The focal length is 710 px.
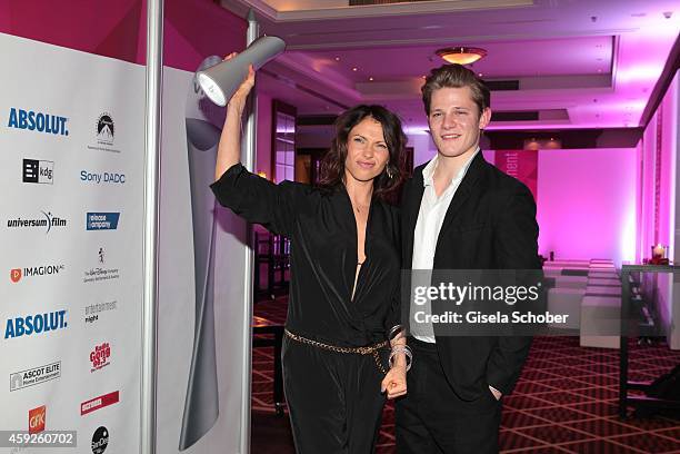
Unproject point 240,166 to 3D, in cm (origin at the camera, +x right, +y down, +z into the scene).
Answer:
(-29, -18, 206)

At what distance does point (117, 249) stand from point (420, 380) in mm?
992

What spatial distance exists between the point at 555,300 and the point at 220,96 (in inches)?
283

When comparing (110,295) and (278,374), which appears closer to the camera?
(110,295)

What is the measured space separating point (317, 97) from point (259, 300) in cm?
364

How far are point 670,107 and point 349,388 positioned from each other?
24.4ft

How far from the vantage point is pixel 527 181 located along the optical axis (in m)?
16.1

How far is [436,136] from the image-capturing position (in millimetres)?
2041

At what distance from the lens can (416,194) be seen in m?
2.16

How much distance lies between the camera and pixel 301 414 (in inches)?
85.5

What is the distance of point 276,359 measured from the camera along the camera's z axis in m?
4.54

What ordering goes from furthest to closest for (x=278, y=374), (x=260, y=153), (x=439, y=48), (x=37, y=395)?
(x=260, y=153) → (x=439, y=48) → (x=278, y=374) → (x=37, y=395)

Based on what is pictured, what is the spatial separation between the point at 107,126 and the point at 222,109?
2.03 ft

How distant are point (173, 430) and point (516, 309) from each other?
1299mm

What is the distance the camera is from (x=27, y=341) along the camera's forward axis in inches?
72.8

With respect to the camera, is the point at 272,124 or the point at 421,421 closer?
the point at 421,421

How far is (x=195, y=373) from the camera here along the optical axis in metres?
2.59

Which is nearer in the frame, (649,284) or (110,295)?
(110,295)

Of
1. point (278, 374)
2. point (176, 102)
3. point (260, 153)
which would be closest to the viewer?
point (176, 102)

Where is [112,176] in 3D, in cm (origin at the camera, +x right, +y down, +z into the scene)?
(-68, -15, 212)

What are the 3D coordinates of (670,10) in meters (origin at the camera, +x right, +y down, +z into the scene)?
(3.01, -1.97, 6.47)

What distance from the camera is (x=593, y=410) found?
4.84m

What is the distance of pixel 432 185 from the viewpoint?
214 centimetres
